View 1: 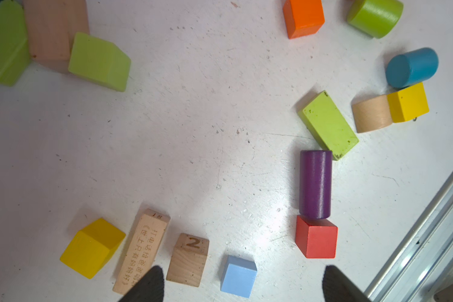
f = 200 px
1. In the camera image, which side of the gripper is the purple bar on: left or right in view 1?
right
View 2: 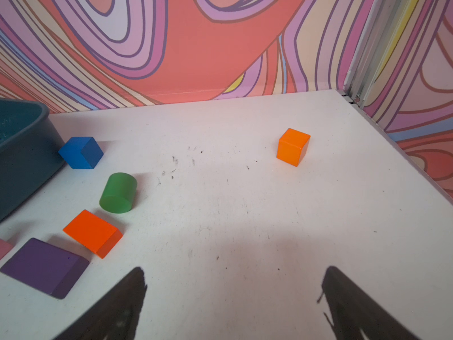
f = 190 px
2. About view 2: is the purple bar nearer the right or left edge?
left
